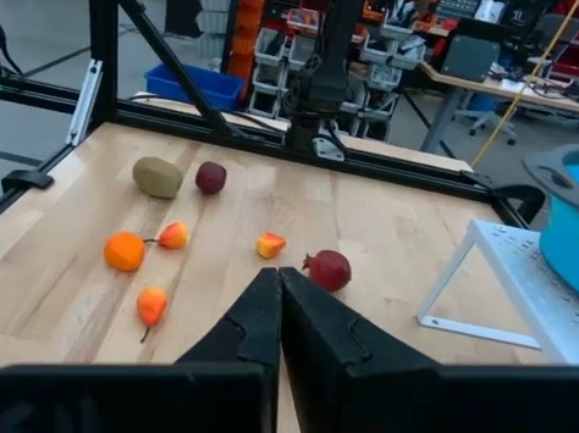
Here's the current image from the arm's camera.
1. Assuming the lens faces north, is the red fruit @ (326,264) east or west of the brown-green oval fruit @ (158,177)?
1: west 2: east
2
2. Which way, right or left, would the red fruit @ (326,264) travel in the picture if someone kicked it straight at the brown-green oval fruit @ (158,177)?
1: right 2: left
2
